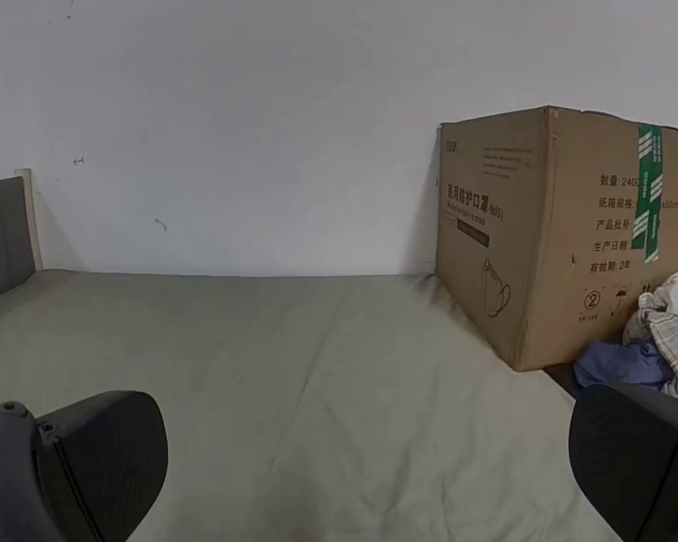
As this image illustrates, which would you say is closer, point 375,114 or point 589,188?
point 589,188

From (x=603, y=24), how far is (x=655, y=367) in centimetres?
132.5

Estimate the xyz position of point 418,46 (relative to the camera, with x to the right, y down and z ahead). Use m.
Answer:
(0.245, -0.707, 0.984)

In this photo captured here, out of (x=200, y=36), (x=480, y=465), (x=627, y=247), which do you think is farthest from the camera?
(x=200, y=36)

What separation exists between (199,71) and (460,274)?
1.009m

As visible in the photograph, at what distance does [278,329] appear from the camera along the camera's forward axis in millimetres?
840

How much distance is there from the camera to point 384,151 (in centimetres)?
109.6

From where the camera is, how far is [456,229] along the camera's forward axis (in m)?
0.983

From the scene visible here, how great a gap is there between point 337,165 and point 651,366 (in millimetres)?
981

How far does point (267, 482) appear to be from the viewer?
1.415 feet

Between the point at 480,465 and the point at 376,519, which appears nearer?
the point at 376,519

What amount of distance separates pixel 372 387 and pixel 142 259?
0.956 metres

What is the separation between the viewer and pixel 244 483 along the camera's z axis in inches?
16.70

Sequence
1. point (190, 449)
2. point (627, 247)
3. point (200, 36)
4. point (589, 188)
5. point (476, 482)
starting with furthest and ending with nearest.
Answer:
point (200, 36)
point (627, 247)
point (589, 188)
point (190, 449)
point (476, 482)

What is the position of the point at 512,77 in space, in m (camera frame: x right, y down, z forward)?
(0.589, -0.646, 1.018)

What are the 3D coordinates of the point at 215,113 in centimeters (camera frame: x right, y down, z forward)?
(-39.9, -47.9, 103.7)

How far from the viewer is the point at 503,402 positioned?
561 mm

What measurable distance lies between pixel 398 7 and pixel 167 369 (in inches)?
46.60

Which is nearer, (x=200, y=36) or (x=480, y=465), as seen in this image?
(x=480, y=465)

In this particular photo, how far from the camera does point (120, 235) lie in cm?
115.0

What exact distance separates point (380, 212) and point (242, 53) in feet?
2.239

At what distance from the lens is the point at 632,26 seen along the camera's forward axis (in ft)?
3.042

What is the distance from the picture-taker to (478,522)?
1.155 feet
